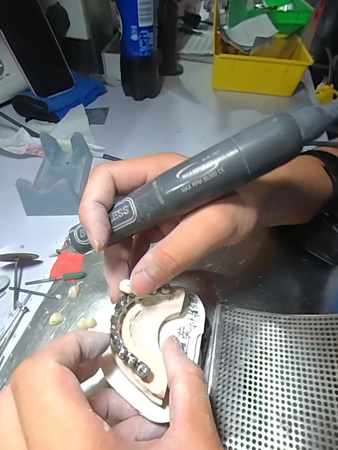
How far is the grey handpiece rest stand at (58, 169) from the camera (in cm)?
28.6
